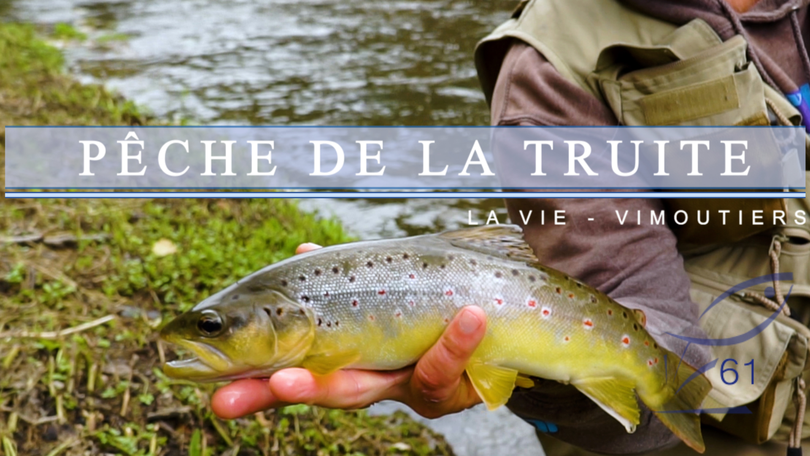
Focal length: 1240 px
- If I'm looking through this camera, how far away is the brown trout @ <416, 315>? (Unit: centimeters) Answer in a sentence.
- The brown trout @ <416, 315> is at a depth of 70.7 cm.
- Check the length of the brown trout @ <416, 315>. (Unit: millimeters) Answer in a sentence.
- Along its longest axis, the brown trout @ <416, 315> measures 310 mm.
